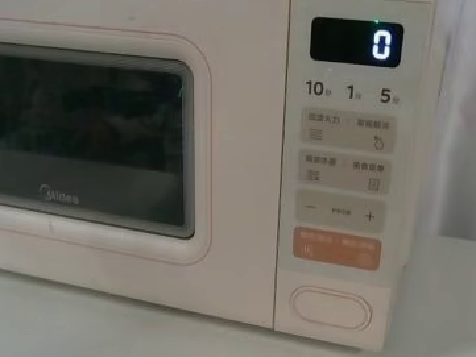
Next: overall length of the button.
(A) 4 centimetres
(B) 6 centimetres
(C) 3 centimetres
(D) 2 centimetres
Answer: B
